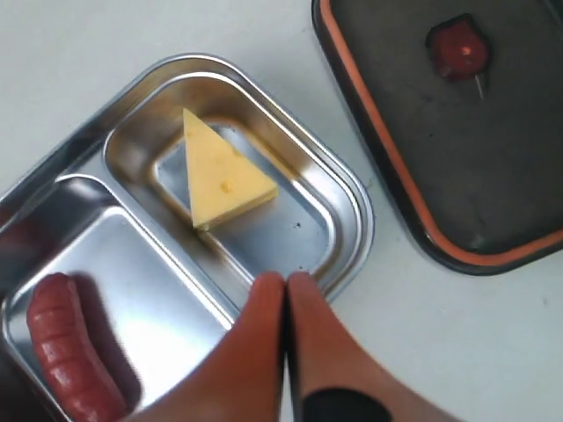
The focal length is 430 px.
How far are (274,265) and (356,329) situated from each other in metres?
0.061

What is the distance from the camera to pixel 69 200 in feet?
0.799

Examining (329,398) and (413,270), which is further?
(413,270)

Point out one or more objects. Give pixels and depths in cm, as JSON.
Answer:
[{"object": "yellow cheese", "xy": [220, 179], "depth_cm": 24.1}, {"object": "steel lunch box", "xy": [352, 201], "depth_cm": 21.8}, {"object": "dark red sausage", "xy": [66, 352], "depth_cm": 23.2}, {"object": "dark lid", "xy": [413, 149], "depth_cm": 27.0}]

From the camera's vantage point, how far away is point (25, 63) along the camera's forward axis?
0.301 m

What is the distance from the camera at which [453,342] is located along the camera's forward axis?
25.1 centimetres

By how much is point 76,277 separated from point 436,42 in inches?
10.54

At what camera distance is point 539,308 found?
0.252m

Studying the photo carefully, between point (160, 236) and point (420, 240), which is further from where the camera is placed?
point (420, 240)

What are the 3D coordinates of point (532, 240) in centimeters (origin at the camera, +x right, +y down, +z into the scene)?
(14.3, 2.8, 24.8)

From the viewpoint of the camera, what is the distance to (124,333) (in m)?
0.260

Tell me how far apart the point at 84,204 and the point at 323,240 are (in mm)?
143

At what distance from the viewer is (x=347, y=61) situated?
0.886ft

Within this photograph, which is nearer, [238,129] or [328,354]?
[328,354]

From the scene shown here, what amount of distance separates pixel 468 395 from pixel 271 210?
15.3 cm

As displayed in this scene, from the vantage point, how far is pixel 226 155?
9.60 inches

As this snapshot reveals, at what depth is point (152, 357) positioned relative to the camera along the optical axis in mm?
256

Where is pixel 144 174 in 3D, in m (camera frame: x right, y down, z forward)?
(-0.084, -0.010, 0.267)
